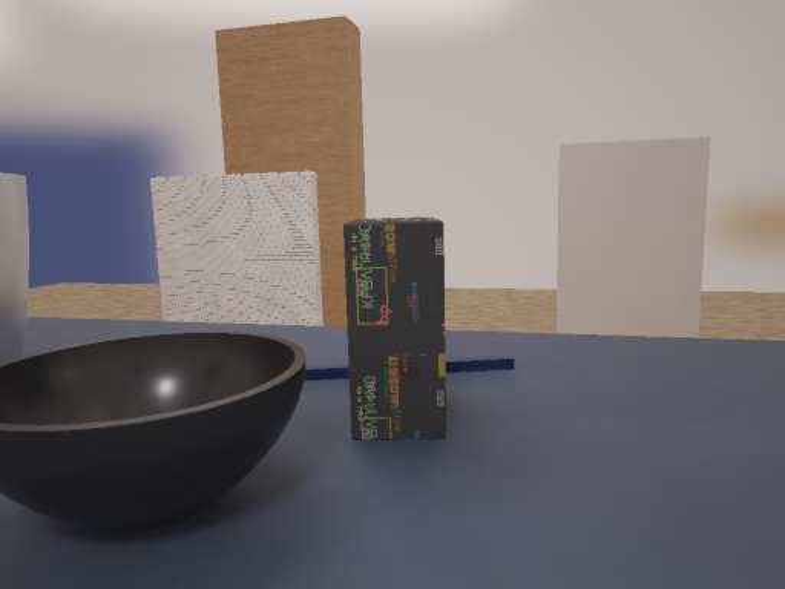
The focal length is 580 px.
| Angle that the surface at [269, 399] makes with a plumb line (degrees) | 6 |
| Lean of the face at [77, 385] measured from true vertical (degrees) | 24 |
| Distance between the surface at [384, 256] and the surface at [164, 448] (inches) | 5.0 |
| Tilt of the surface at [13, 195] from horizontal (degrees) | 88 |
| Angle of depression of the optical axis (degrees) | 9 |
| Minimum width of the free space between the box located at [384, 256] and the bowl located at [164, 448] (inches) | 1.1 |
